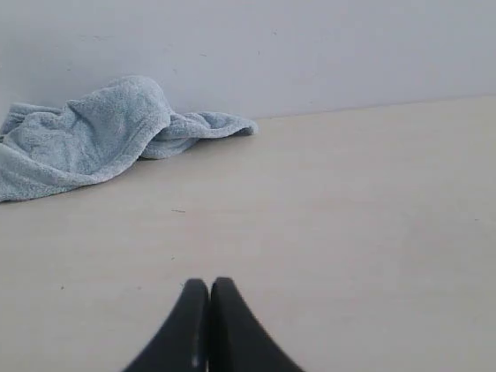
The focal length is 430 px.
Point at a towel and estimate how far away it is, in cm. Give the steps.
Pixel: (80, 137)
Edge pixels: (101, 88), (121, 173)
Span in pixels = √((121 − 101)² + (173 − 88)²) = 87 px
True span ≈ 12.1 cm
Distance from the camera = focal length × true span ÷ span in pixels = 430 × 12.1 ÷ 87 = 59.8 cm
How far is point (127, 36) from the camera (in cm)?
62.8
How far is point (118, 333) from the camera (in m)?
0.35
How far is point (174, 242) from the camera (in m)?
0.43
